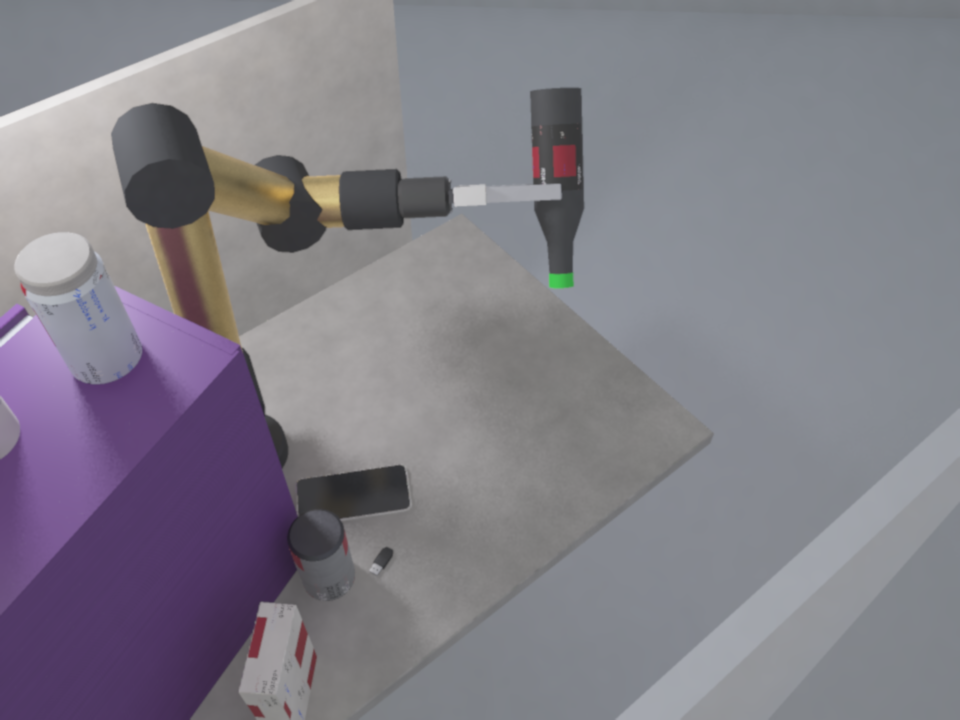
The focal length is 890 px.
How far from the USB stick at (x=381, y=560) is the bottle at (x=561, y=169)? (Unit: millimetres) Tell me briefly.
Approximately 531 millimetres.
If I drew a straight line from the phone at (x=357, y=493) to the spot at (x=482, y=366), how long would it be? (Unit: millimetres) Tell me briefly.
Looks like 275 millimetres.
Find the depth of the phone at (x=357, y=493). (Unit: millimetres) Tell me briefly.
That's 1189 millimetres.
Which lies at a shorter distance from the camera: the USB stick at (x=381, y=560) or the box at (x=278, y=665)? Tell me briefly.
The box is closest.
Identify whichever of the spot at (x=482, y=366) and the spot at (x=160, y=701) lies farther from the camera. Tell me briefly.
The spot at (x=482, y=366) is the farther one.
Along the viewing direction, how far away is the bottle at (x=561, y=169)? (Unit: millimetres) Tell me briefly.
That's 1034 millimetres.
